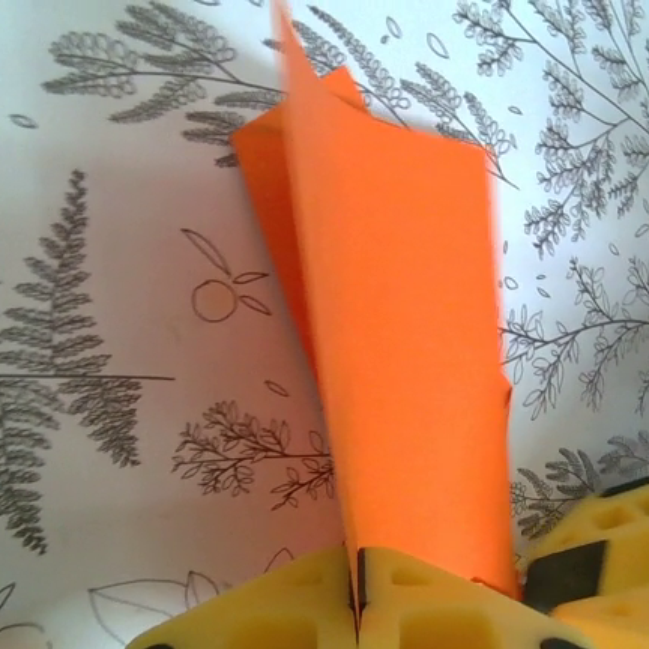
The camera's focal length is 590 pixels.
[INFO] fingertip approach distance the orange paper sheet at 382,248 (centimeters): 5
